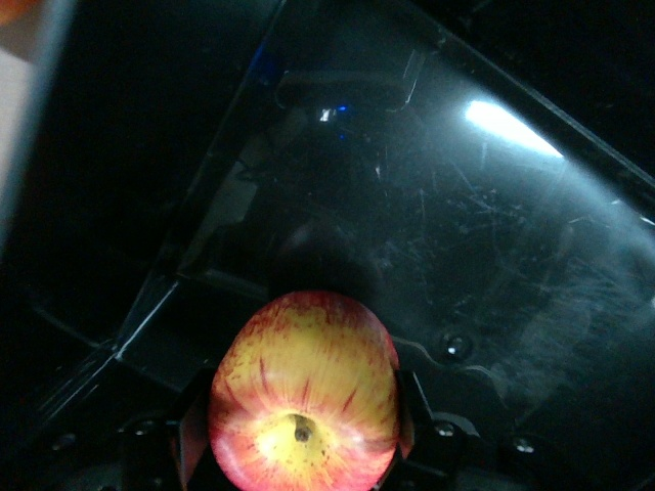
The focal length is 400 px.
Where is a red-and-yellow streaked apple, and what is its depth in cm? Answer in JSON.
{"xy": [304, 400], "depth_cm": 12.3}
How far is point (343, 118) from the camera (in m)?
0.16
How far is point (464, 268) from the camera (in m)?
0.18
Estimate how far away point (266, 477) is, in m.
0.13
